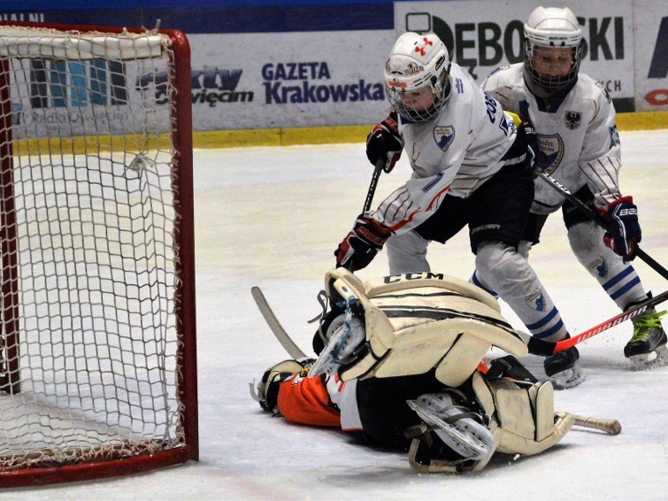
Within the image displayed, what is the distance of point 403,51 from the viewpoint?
19.4 feet

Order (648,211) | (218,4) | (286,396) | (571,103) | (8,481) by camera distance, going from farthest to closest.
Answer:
1. (218,4)
2. (648,211)
3. (571,103)
4. (286,396)
5. (8,481)

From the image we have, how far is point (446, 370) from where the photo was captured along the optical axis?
4.91m

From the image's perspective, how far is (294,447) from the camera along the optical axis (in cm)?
540

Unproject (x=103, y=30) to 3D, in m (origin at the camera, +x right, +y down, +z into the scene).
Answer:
(-0.51, -0.49, 5.22)

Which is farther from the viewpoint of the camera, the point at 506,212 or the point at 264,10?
the point at 264,10

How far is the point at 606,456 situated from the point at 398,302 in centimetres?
63

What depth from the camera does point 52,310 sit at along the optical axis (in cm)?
822

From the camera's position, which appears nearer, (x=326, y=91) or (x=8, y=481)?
(x=8, y=481)

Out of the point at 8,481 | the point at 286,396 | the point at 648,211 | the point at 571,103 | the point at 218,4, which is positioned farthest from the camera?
the point at 218,4

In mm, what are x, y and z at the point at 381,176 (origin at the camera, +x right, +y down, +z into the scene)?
(309, -478, 15206)

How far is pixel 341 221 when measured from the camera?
11993 millimetres

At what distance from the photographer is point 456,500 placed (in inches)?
179

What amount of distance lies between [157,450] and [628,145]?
40.7 feet

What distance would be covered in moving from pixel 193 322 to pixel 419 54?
3.88ft

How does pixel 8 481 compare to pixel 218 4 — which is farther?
pixel 218 4

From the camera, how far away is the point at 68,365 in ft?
22.4

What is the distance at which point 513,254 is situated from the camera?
21.4 feet

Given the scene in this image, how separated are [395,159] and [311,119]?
11.4 metres

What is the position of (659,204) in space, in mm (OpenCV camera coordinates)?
(1726, -246, 12458)

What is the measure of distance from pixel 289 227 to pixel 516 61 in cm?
700

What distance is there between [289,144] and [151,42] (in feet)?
45.3

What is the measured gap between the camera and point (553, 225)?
38.7ft
